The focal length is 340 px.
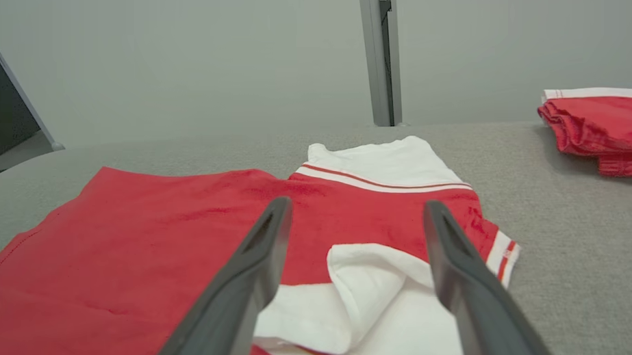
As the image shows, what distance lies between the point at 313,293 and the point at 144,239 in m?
0.175

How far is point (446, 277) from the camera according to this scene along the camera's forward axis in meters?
0.080

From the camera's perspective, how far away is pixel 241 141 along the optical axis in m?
0.479

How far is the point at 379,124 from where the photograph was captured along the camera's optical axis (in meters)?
0.760

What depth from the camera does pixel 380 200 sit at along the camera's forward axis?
0.272 metres

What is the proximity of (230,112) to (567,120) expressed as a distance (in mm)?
739

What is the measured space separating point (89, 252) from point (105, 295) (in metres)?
0.065

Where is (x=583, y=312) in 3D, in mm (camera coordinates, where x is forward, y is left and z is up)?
(165, -149, -76)

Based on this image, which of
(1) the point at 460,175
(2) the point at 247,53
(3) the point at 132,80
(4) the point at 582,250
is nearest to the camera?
(4) the point at 582,250

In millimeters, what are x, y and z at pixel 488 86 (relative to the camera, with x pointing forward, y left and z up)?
(644, -346, 185)

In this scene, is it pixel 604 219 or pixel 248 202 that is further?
pixel 248 202

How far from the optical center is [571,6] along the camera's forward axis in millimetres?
530

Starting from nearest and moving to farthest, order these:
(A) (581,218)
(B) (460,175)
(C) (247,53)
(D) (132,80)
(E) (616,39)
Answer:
1. (A) (581,218)
2. (B) (460,175)
3. (E) (616,39)
4. (C) (247,53)
5. (D) (132,80)

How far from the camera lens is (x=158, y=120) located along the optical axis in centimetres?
95.6

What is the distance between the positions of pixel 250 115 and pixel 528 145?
2.154 ft

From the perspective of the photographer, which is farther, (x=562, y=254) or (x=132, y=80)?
(x=132, y=80)

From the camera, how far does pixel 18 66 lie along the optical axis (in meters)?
1.023

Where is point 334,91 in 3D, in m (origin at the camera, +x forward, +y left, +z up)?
(0.752, -0.042, 0.191)

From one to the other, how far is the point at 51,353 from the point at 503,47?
2.400 feet

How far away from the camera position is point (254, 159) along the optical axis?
0.409 meters

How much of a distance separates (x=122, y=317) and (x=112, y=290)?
0.112 feet

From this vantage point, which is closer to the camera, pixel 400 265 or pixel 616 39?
pixel 400 265

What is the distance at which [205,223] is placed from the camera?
0.299m
